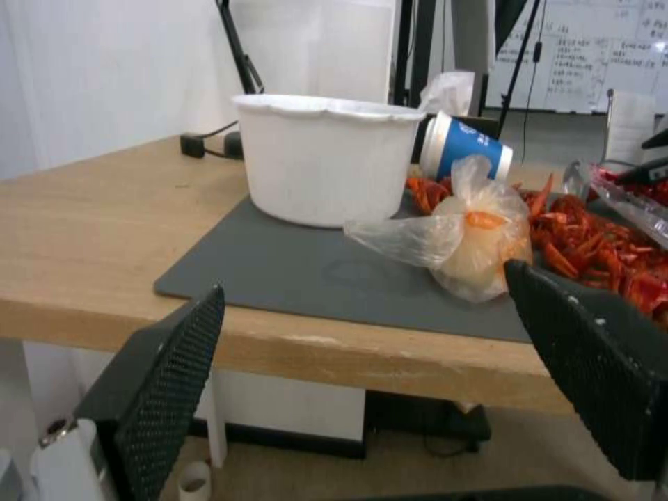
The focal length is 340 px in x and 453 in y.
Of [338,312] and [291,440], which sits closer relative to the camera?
[338,312]

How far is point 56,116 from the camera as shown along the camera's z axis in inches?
34.52

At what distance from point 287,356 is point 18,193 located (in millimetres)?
414

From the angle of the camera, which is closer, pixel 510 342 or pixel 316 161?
pixel 510 342

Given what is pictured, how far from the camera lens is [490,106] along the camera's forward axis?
7.836ft

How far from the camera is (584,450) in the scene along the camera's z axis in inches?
46.88

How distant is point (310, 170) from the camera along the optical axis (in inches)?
13.13

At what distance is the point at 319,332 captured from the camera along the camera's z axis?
219 mm

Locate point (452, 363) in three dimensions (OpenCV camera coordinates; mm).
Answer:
(72, 49, 205)

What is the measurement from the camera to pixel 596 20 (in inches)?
85.31

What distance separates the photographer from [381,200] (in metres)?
0.367

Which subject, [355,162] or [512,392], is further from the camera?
[355,162]

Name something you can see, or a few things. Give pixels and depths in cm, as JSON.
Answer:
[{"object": "plastic bag", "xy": [474, 236], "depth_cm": 24.4}]

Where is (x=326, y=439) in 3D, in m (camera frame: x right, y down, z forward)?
(-0.020, 0.441, 1.093)

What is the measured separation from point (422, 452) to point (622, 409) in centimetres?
118.0

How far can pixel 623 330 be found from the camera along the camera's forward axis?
7.5 centimetres

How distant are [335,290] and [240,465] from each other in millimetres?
948

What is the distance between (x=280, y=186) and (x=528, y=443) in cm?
124.9
